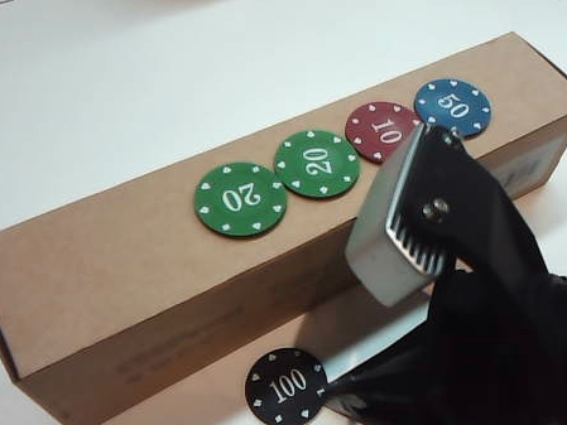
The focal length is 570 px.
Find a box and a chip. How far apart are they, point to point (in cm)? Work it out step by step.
Box: pixel (113, 296), depth ≈ 21.4 cm
Chip: pixel (239, 199), depth ≈ 24.0 cm
Gap across the image ≈ 5.7 cm
Depth gap = 24.0 - 21.4 = 2.6 cm
Straight-line distance = √(gap across the image² + depth gap²) = √(5.7² + 2.6²) = 6.3 cm
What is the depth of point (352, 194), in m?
0.252
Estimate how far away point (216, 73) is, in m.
0.368
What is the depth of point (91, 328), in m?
0.207
